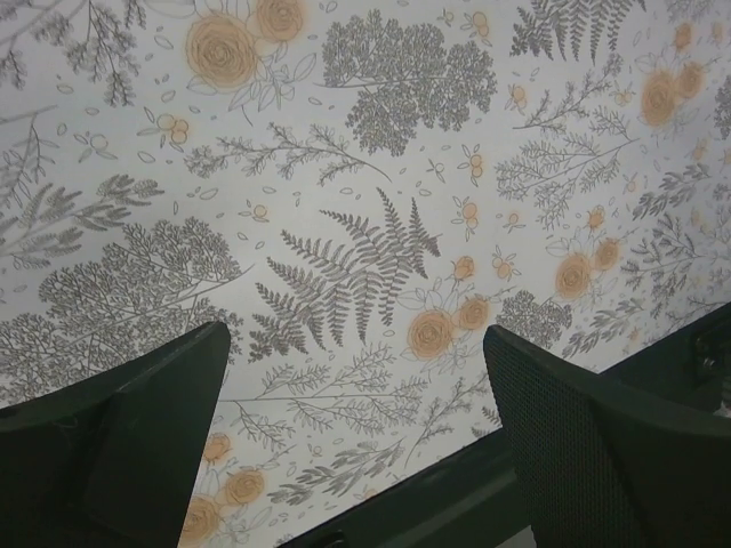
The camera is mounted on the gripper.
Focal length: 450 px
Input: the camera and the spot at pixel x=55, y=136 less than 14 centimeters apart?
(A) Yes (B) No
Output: (B) No
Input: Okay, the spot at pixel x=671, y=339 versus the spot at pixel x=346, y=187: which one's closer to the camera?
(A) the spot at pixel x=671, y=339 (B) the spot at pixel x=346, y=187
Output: (B) the spot at pixel x=346, y=187
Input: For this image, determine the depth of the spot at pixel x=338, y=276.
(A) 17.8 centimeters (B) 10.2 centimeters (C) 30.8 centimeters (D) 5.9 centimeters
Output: (C) 30.8 centimeters
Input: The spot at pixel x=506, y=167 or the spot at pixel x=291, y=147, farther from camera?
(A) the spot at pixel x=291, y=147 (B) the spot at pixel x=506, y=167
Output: (B) the spot at pixel x=506, y=167
